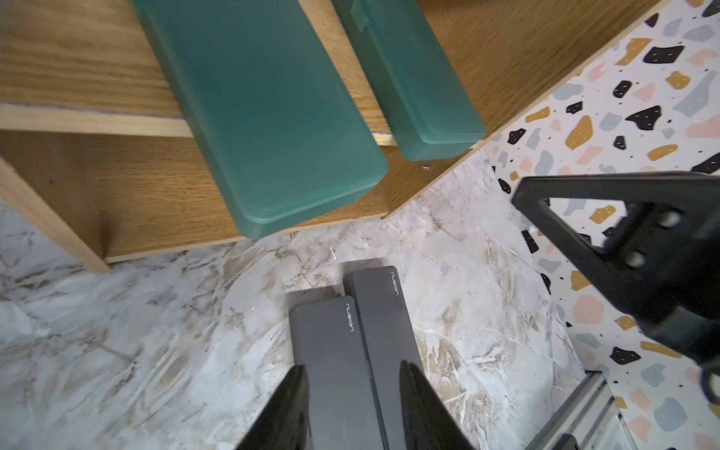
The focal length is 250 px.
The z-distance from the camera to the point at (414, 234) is 0.40 metres.
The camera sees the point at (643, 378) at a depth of 0.49 metres.
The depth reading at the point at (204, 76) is 0.09 metres.
